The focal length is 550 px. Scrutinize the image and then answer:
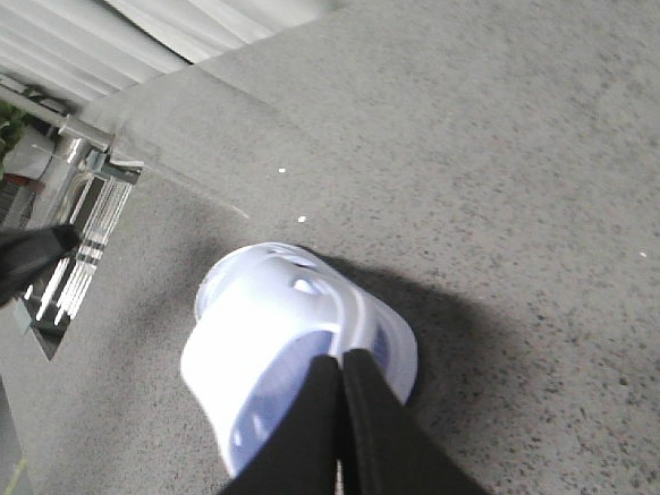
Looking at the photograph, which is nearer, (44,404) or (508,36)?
(508,36)

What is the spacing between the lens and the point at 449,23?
0.428 meters

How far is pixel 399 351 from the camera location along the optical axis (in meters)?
0.300

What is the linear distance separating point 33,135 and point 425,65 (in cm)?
138.6

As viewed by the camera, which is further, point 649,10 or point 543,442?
point 649,10

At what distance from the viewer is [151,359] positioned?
59.5 centimetres

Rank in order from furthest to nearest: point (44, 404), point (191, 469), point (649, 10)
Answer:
1. point (44, 404)
2. point (191, 469)
3. point (649, 10)

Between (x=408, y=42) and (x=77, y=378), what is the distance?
0.594 m

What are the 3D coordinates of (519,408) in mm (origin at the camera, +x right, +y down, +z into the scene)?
(90, 77, 264)

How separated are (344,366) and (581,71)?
280mm

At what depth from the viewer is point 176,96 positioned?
3.014 feet

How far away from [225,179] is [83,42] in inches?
22.59

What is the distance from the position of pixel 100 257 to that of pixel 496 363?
2.473 ft

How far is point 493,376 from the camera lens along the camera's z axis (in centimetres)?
28.1

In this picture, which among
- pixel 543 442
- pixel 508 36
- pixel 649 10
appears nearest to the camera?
pixel 543 442

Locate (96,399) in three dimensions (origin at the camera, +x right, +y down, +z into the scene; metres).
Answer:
(-0.273, 0.178, 0.663)

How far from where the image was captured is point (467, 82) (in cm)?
38.5

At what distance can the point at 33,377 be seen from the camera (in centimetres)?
89.0

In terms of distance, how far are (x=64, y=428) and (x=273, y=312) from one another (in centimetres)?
56.1

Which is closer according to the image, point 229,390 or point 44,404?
point 229,390

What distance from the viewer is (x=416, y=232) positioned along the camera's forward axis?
36.5cm

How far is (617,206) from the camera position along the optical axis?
26.7 centimetres

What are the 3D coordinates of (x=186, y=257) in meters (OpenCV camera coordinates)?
(-0.162, 0.011, 0.632)
